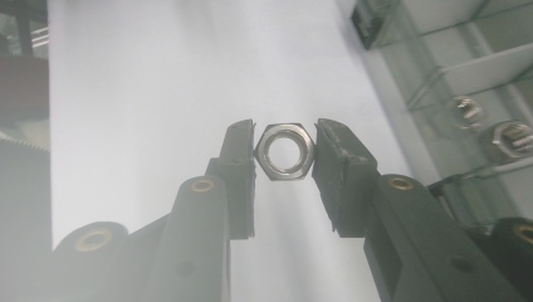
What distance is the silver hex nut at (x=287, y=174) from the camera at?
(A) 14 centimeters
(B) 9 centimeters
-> (B) 9 centimeters
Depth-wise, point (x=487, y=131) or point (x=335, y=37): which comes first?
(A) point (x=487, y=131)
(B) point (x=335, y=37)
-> (A) point (x=487, y=131)
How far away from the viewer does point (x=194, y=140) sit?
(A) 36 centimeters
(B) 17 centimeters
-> (B) 17 centimeters
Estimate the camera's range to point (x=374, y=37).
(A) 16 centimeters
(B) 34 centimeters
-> (A) 16 centimeters
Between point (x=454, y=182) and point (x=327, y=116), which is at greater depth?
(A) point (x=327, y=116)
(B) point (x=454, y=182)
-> (A) point (x=327, y=116)
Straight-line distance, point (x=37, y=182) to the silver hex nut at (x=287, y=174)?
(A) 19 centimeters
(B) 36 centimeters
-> (A) 19 centimeters
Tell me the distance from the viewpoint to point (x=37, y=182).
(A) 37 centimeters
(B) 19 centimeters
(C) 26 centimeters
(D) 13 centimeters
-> (B) 19 centimeters
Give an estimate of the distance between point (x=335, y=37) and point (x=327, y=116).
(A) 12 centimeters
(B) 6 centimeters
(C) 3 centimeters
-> (B) 6 centimeters
